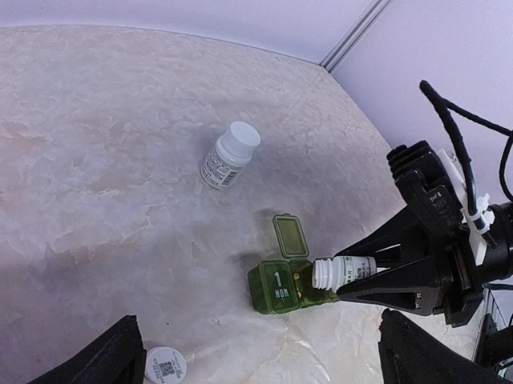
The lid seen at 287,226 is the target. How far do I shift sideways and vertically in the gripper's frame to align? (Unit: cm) Right by 2.6 cm; down by 4.8 cm
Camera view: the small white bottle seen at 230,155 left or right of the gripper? Left
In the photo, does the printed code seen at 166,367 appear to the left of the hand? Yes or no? Yes
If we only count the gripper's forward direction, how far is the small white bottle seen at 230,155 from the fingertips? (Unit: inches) Around 6.2 in
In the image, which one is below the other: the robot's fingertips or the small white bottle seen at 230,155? The robot's fingertips
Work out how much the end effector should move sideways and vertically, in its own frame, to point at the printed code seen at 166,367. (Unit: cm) Left by 5.5 cm; down by 6.8 cm
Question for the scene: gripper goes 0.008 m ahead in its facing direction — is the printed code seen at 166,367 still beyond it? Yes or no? Yes
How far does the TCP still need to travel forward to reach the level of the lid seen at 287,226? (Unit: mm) Around 146 mm
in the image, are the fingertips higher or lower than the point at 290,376 Higher
